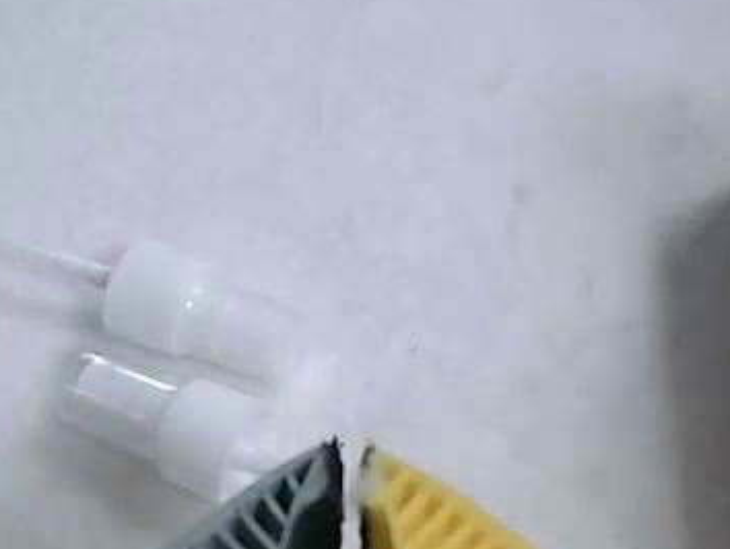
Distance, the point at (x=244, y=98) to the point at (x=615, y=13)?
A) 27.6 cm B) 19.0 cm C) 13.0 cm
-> C
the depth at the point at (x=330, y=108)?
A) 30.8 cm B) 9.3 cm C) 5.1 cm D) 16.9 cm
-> A
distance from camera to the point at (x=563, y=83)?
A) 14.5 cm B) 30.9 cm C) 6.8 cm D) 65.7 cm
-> B
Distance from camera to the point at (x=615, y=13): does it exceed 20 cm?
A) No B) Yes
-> B
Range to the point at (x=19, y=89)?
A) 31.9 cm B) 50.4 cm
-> A
